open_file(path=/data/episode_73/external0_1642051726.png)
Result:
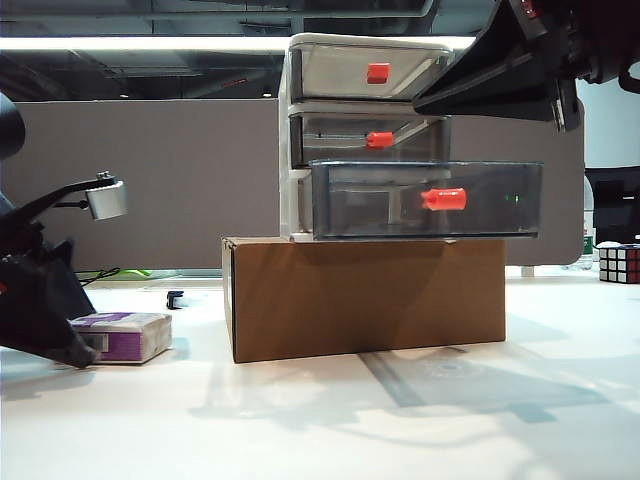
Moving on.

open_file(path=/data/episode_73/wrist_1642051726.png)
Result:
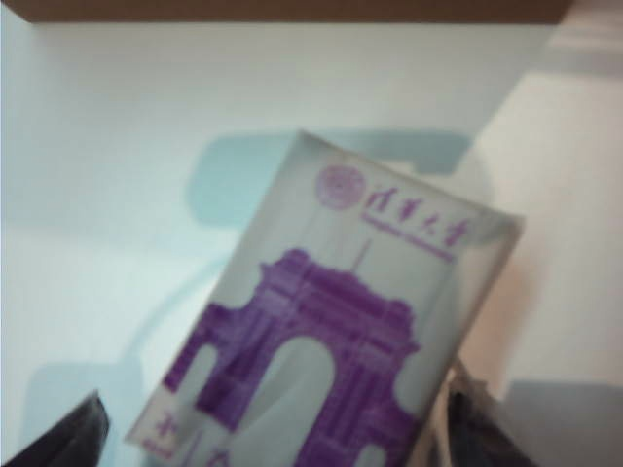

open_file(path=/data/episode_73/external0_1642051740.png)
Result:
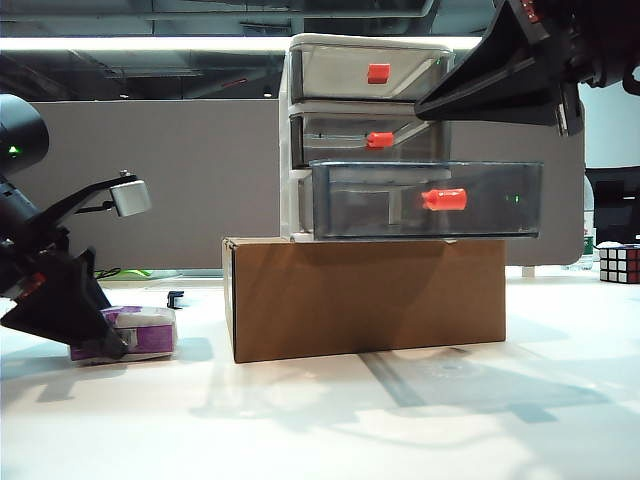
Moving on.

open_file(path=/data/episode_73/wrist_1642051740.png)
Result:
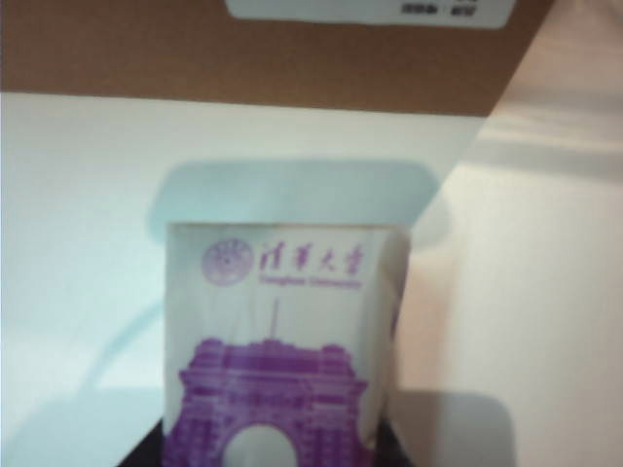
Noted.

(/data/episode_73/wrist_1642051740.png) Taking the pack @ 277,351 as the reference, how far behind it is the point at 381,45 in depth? Roughly 2.5 cm.
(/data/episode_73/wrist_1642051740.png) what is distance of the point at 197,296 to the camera About 8.1 cm from the camera.
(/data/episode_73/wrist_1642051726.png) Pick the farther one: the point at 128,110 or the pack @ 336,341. The point at 128,110, I'd say.
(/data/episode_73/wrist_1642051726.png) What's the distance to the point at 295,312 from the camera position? Approximately 8.8 cm.
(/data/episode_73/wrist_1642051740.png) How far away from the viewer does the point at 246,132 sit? Approximately 13.4 cm.
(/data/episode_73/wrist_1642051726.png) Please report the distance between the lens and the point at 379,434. Roughly 8.1 cm.
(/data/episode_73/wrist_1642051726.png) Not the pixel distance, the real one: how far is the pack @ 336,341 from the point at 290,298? Around 1.2 cm, point to point.
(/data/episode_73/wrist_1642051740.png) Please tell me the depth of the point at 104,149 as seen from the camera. I'd estimate 13.5 cm.
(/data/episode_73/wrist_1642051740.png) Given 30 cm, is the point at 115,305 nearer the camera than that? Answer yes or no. Yes.
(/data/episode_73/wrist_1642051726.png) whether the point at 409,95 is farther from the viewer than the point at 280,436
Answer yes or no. Yes.
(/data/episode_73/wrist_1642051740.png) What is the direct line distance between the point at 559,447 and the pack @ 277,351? The distance is about 7.7 cm.
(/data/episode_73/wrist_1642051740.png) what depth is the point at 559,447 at Approximately 10.7 cm.
